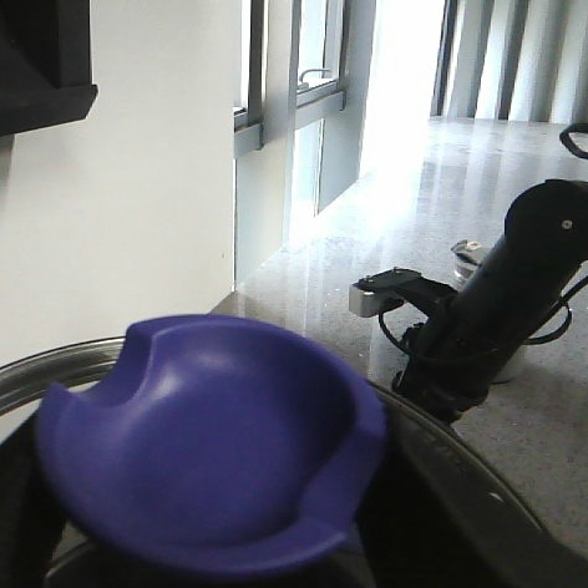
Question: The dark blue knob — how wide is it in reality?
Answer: 2.0 inches

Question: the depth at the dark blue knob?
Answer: 4.1 inches

